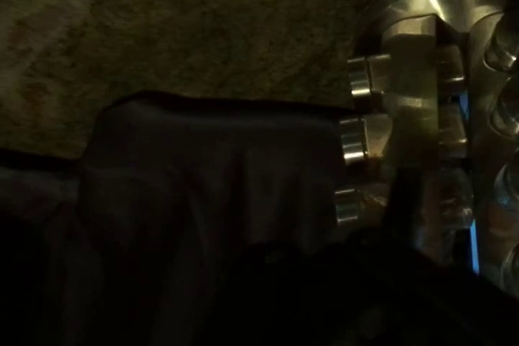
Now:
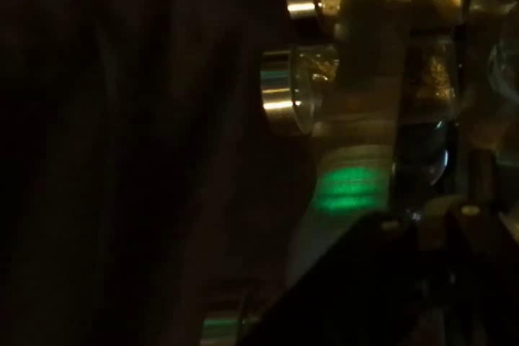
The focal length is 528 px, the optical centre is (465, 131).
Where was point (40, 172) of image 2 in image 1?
[156, 321]
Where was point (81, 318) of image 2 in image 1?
out of view
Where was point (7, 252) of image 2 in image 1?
out of view
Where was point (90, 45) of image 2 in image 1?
[185, 209]
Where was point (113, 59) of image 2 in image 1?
[204, 218]
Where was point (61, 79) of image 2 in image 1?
[165, 241]
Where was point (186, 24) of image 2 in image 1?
[258, 180]
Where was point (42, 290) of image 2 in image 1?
out of view
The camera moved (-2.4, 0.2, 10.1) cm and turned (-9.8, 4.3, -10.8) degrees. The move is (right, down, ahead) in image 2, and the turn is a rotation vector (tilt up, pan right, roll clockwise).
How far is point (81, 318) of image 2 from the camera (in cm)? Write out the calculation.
Same point in image 1: out of view, so can't triangulate
Depth ≈ 47.0 cm
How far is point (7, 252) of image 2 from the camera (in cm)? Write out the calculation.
Same point in image 1: out of view, so can't triangulate
Depth ≈ 49.5 cm
